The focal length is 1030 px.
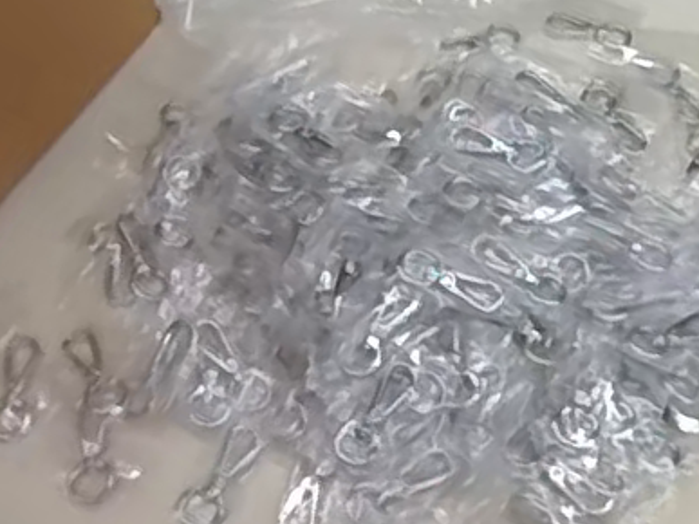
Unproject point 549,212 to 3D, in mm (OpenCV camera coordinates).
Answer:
(109, -27, 556)

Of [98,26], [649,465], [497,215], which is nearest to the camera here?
[649,465]

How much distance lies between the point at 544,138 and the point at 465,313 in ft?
0.427

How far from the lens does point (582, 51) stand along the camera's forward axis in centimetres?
68.9

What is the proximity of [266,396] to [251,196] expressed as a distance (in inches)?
4.56

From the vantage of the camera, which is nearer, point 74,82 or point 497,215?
point 497,215

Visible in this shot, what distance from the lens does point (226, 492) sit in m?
0.511

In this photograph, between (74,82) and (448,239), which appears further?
(74,82)

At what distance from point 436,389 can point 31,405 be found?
0.689 feet

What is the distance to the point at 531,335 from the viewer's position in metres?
0.542

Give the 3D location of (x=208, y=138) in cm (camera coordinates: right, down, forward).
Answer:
(-8.4, -7.4, 62.0)

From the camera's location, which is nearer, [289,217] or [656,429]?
[656,429]

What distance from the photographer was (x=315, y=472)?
51.5 centimetres

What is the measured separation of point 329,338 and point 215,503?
10.0 centimetres

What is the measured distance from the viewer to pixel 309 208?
0.569 m

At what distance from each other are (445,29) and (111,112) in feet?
0.747

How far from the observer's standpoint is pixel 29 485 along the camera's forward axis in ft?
1.681

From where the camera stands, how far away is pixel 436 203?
0.579 meters

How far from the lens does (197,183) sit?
61.0cm

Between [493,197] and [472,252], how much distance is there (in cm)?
4.4

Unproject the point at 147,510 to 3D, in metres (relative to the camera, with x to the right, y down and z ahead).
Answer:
(-0.100, 0.123, 0.508)

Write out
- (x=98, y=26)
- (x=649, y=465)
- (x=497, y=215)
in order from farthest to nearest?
(x=98, y=26) > (x=497, y=215) > (x=649, y=465)

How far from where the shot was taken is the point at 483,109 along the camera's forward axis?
632 mm
